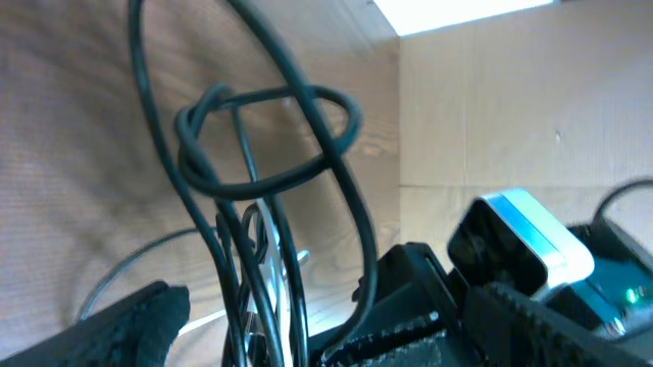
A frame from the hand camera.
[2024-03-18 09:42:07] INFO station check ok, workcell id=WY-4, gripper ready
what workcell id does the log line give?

the log gives the workcell id as WY-4.

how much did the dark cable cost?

can't tell from the photo

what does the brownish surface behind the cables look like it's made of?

it looks like wood, or something with a wood-grain finish.

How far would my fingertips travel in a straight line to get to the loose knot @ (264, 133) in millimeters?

323

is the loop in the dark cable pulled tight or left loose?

it's loose, with a wide open loop.

